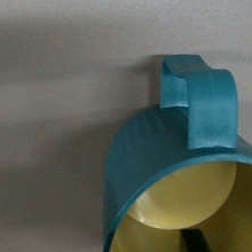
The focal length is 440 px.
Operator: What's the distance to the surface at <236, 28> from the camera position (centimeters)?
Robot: roughly 23.0 centimeters
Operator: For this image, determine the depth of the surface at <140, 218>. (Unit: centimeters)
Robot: roughly 25.3 centimeters
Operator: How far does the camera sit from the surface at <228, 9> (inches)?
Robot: roughly 9.0 inches
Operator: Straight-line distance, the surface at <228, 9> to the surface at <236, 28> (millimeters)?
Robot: roughly 11 millimeters
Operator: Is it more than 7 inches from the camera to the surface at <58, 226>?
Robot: yes
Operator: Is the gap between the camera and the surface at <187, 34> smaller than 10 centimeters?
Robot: no
